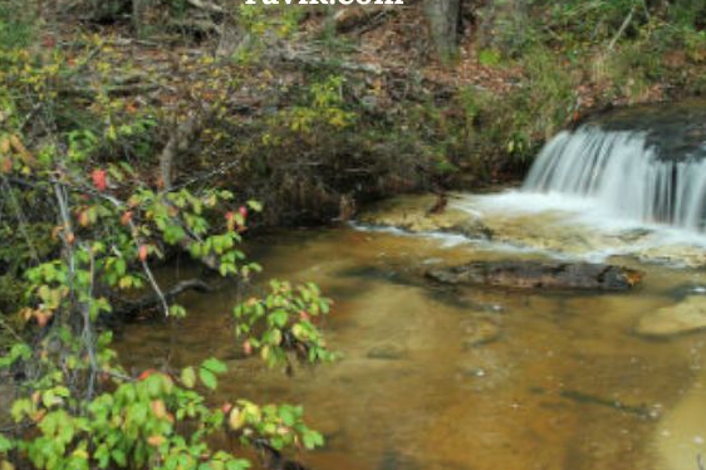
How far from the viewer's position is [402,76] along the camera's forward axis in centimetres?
1084

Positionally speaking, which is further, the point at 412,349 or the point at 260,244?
the point at 260,244

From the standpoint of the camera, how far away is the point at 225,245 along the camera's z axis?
3.51 meters

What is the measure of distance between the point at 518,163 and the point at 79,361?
8.48 m

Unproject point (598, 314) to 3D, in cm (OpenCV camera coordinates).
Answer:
(188, 61, 622)

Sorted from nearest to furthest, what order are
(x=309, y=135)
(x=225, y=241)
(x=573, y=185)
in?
(x=225, y=241), (x=309, y=135), (x=573, y=185)

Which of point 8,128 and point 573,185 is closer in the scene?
point 8,128

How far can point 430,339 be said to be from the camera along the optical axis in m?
5.91

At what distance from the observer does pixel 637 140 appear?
10174 millimetres

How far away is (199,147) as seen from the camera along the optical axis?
8048mm

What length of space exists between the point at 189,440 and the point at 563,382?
7.69ft

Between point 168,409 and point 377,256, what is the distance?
4.50 m

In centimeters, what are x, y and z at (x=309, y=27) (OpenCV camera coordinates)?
(-68, -330, 1301)

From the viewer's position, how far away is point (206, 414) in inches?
126

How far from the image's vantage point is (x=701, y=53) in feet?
46.5

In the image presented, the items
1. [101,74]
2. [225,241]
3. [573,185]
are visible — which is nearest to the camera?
[225,241]

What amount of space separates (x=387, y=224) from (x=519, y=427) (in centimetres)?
468

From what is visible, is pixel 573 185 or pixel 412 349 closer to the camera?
pixel 412 349

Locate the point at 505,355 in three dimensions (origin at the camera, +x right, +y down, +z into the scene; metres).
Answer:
(1.05, 0.82, 5.60)

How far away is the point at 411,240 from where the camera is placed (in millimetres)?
8552

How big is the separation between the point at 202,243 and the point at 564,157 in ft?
25.6

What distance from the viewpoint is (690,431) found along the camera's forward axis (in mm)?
4470

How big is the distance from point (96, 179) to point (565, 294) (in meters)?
4.34
